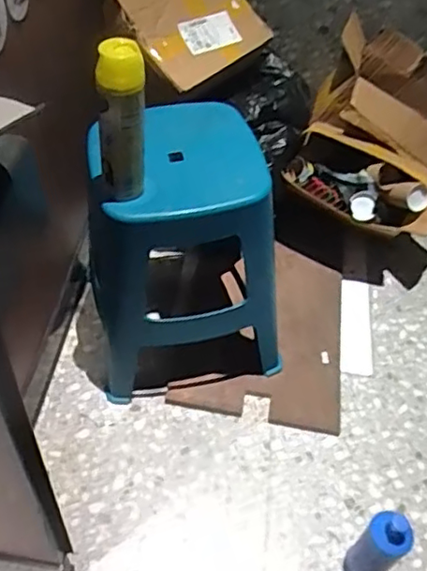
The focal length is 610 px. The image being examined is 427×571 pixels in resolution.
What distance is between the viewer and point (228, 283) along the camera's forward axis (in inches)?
56.58

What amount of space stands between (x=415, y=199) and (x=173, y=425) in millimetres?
665

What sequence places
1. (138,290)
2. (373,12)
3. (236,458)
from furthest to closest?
(373,12), (236,458), (138,290)

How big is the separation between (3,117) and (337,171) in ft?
3.237

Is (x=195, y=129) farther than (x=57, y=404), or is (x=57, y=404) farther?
(x=57, y=404)

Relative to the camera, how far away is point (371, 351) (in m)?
1.287

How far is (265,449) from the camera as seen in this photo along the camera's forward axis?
1.148 m

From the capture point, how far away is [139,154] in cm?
84.2

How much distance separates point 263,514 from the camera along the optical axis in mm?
1072

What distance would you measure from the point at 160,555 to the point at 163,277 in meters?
0.582

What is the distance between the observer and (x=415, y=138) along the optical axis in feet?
4.281

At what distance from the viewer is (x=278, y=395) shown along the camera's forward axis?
1.211 metres

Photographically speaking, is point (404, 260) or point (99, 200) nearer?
point (99, 200)

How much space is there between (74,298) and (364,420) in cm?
64.5

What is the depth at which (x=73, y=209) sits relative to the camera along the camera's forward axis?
117.1 centimetres

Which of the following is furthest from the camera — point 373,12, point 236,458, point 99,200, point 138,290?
point 373,12

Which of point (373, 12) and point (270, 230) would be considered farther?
point (373, 12)

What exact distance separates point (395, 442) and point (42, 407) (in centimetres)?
66.3

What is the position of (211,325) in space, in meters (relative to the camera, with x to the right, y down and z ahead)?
(-0.005, 0.070, 1.091)

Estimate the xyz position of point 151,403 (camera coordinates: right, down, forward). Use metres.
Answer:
(-0.120, 0.225, 1.181)

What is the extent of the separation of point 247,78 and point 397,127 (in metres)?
0.333

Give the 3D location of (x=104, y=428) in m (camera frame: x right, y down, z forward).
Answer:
(-0.205, 0.267, 1.151)

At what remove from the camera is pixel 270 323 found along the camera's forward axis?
1.118m
